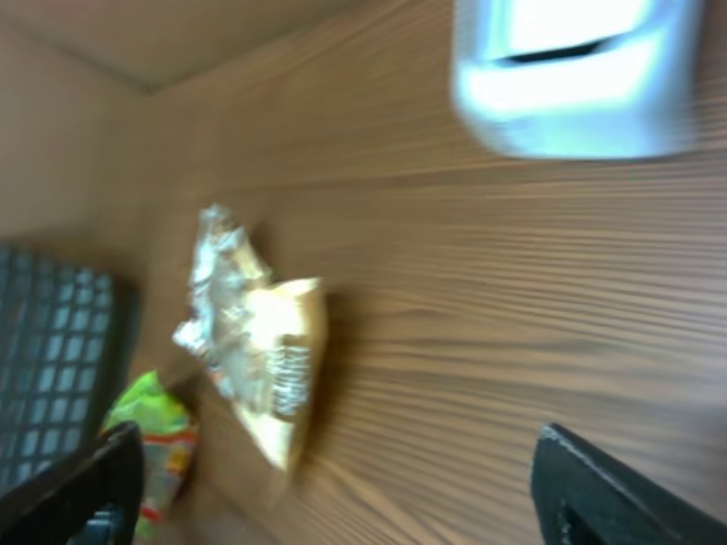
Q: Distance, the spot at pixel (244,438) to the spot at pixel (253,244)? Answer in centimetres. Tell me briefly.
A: distance from the spot at pixel (244,438) to the spot at pixel (253,244) is roughly 17.6 cm
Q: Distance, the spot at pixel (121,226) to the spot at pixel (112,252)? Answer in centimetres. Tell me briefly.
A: distance from the spot at pixel (121,226) to the spot at pixel (112,252) is roughly 4.2 cm
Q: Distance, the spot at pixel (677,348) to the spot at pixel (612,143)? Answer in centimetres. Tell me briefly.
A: distance from the spot at pixel (677,348) to the spot at pixel (612,143) is roughly 9.8 cm
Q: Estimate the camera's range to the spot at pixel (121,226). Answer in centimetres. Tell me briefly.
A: The distance from the camera to the spot at pixel (121,226) is 72.5 cm.
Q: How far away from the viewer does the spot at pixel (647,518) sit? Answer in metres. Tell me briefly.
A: The range from the camera to the spot at pixel (647,518) is 0.064 m.
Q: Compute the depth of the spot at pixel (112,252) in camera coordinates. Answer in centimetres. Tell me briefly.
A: The spot at pixel (112,252) lies at roughly 72.8 cm from the camera.
